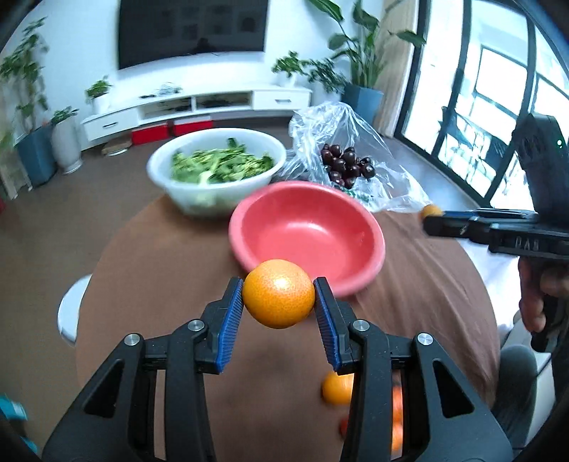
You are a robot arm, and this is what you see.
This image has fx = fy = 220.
1. Based on this photo, what's the distance between the counter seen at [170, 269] and the orange seen at [278, 297]? (Unit: mm)
Around 223 mm
2. Checking: how far is the orange from my camera right now? (Unit: mm)
Around 100 mm
3. Would a 90 mm slot accommodate the orange widthwise?
Yes
4. Can you see whether the red bowl or the counter is farther from the camera?
The red bowl
